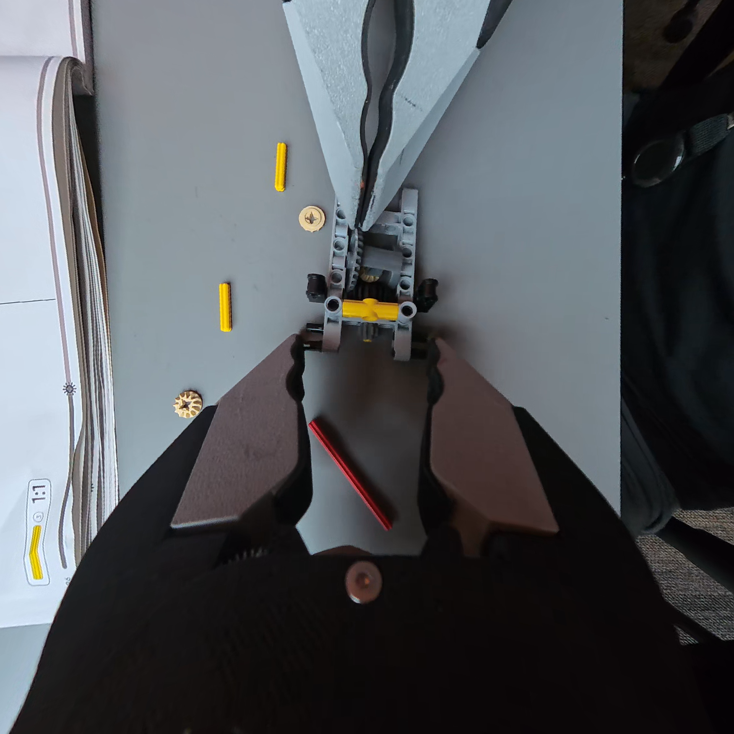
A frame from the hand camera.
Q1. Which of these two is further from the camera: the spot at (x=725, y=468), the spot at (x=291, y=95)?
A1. the spot at (x=725, y=468)

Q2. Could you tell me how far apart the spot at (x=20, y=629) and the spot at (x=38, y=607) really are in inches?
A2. 0.6 inches

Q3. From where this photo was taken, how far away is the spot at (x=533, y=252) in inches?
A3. 6.3 inches

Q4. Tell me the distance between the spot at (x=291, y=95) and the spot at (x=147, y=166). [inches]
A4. 3.2 inches

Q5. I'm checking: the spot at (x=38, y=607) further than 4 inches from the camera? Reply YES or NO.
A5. YES

